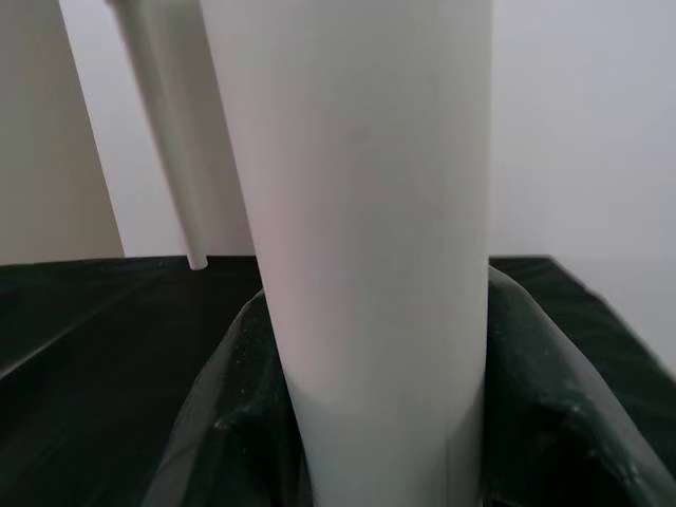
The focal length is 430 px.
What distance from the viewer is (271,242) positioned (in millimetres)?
58

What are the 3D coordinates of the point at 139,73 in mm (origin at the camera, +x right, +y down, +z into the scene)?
(-263, -233, 566)

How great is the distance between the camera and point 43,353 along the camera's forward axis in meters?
0.436

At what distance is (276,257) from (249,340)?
0.055ft

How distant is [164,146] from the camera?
61.1 cm

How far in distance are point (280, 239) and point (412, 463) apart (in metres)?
0.037

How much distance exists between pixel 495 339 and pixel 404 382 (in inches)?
0.63

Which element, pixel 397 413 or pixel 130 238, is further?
pixel 130 238

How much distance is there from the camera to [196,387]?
0.202ft

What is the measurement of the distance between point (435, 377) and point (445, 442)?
1.1cm

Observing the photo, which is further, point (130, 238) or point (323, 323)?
point (130, 238)

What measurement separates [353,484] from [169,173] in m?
0.637

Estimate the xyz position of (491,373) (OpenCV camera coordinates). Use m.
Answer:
(0.022, 0.018, 0.061)

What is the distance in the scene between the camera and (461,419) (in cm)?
6.1

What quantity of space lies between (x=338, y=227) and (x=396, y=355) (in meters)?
0.018

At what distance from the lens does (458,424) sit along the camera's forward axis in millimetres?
61

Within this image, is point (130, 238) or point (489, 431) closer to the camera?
point (489, 431)

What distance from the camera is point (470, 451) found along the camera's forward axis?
64 mm

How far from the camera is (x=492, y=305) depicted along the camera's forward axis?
67 mm

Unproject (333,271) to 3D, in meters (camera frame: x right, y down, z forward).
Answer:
(0.000, 0.003, 0.055)

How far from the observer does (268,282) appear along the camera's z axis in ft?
0.200
